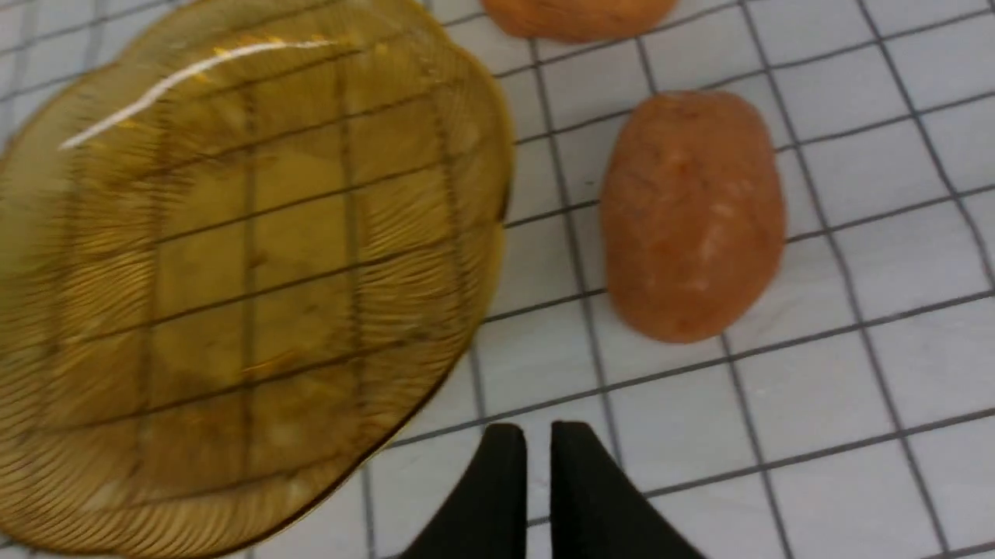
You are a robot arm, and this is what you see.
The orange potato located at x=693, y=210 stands 6 centimetres high.
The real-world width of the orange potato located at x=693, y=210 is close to 6 centimetres.
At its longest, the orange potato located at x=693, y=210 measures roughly 9 centimetres.
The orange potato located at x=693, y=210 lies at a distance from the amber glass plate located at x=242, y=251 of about 21 centimetres.
